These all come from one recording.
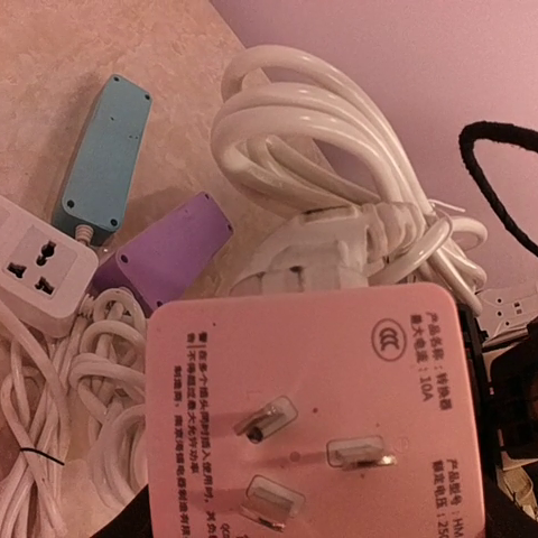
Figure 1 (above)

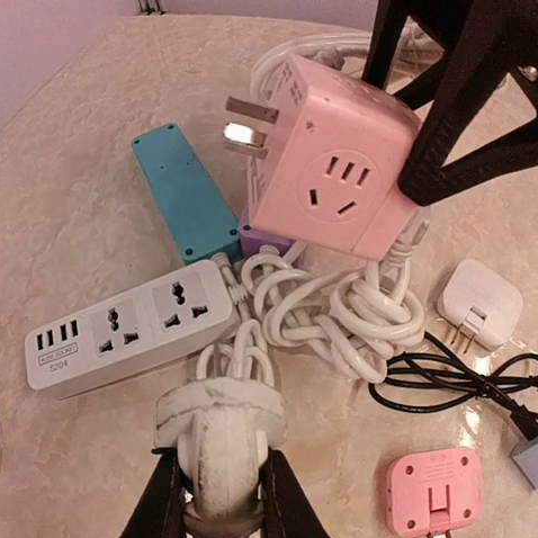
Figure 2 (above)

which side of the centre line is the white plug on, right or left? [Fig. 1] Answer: left
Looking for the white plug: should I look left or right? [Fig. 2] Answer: right
